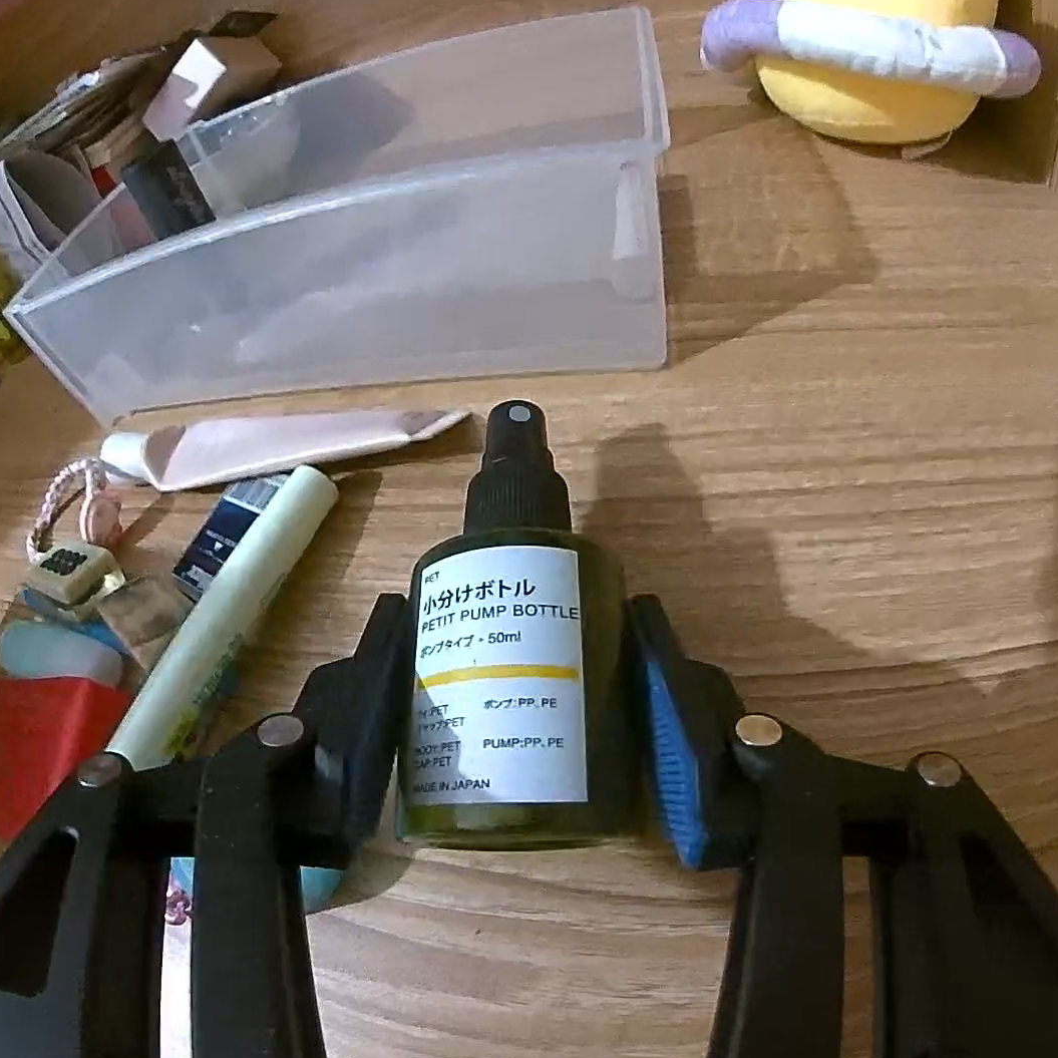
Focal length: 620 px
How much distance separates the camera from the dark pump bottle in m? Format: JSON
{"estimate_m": 0.083}
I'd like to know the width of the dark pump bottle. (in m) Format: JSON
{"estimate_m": 0.034}
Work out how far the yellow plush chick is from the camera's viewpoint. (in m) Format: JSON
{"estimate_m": 0.158}
